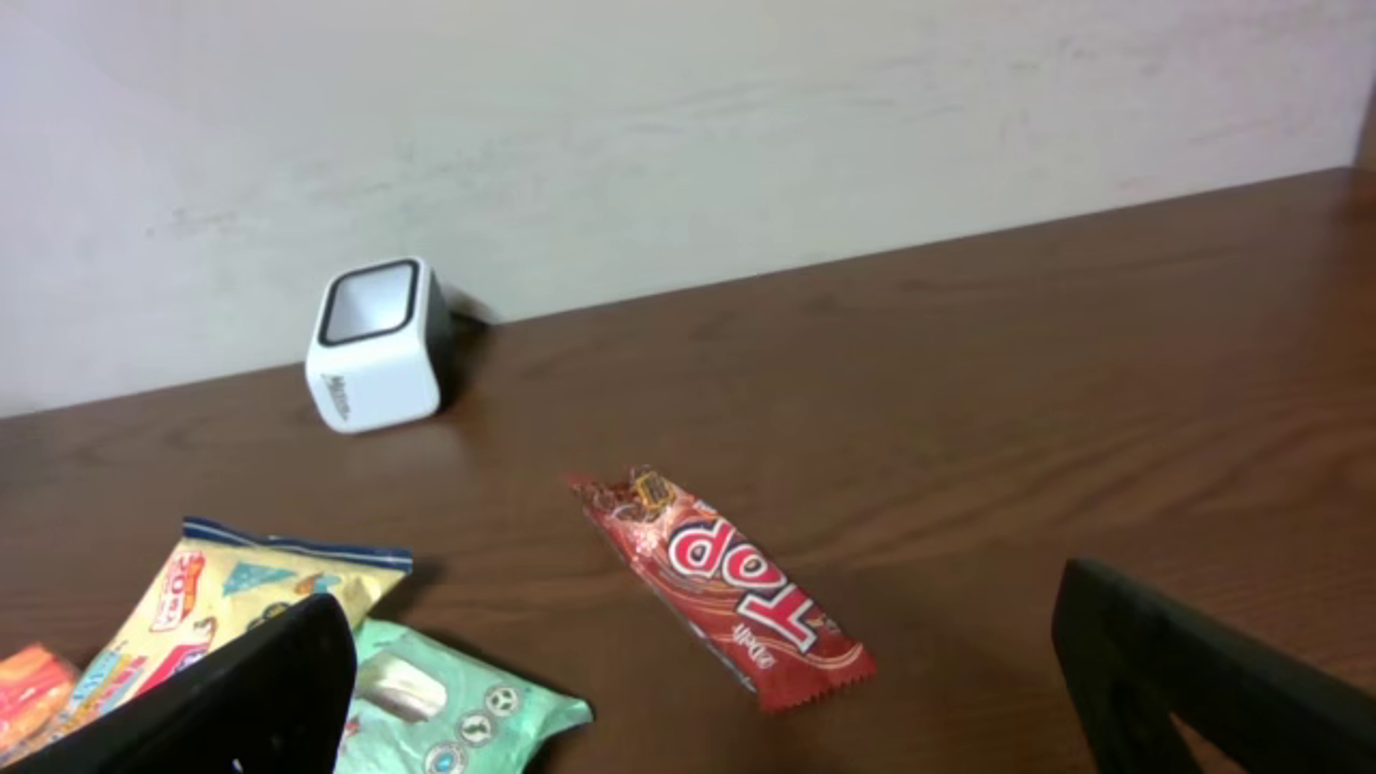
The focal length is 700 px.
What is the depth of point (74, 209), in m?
0.567
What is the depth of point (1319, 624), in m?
0.256
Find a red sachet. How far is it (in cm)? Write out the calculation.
Position in the image: (757, 620)
Edge pixels: (683, 615), (753, 545)
Span in the image = √((753 − 683)² + (615 − 545)²) = 99 px
Actual span ≈ 4.3 cm
Distance from the camera = focal length × actual span / span in the image = 700 × 4.3 / 99 = 30.4 cm
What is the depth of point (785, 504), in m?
0.366
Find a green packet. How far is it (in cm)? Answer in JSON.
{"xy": [452, 717], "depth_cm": 25.1}
